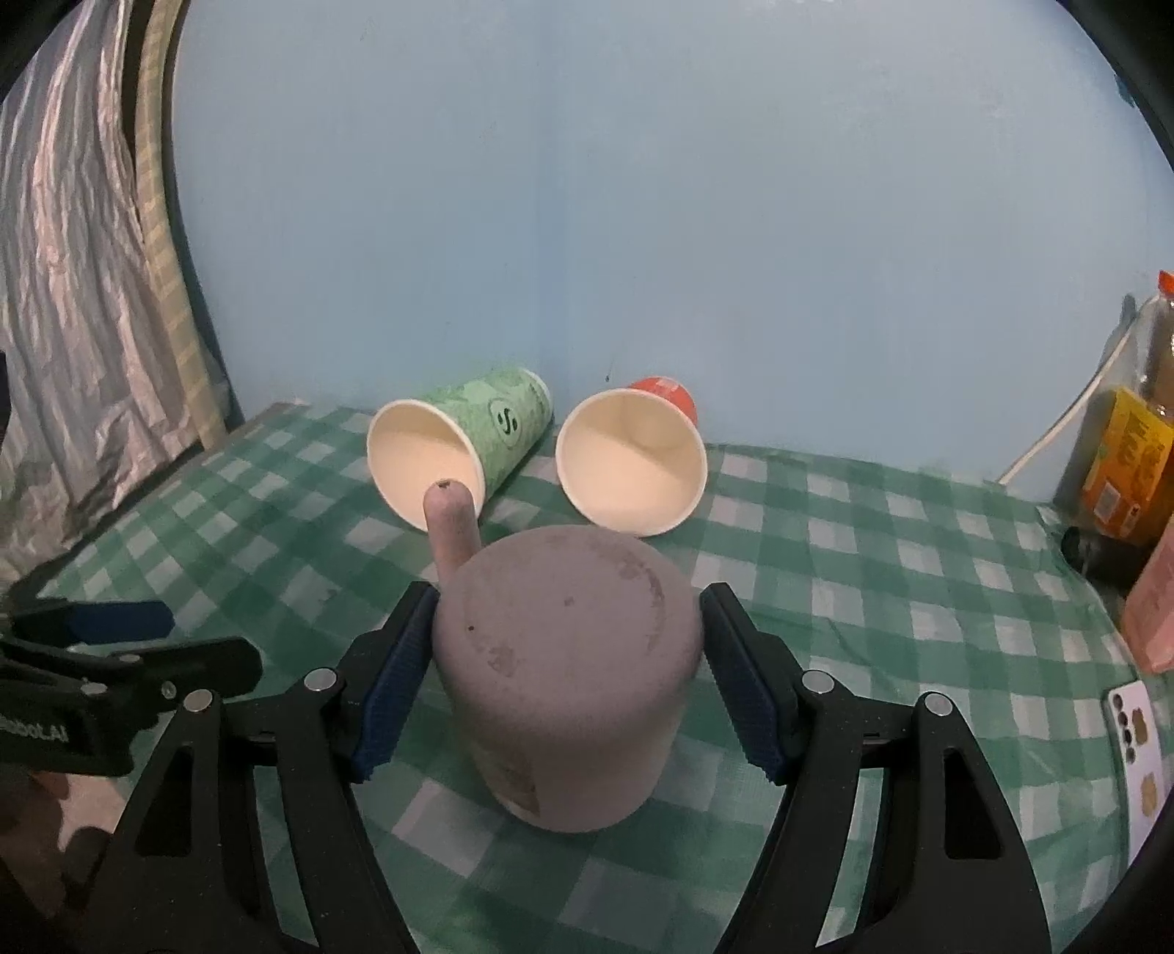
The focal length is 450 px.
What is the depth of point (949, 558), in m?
0.224
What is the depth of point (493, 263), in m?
0.326
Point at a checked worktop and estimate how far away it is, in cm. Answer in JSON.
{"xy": [881, 558], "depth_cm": 23.4}
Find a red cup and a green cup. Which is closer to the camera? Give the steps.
Red cup: pixel (632, 456), depth: about 28.6 cm
Green cup: pixel (470, 441), depth: about 23.3 cm
Depths: 23.3 < 28.6
Answer: green cup
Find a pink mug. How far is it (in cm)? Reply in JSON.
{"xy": [566, 676], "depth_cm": 8.7}
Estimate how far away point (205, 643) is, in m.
0.090
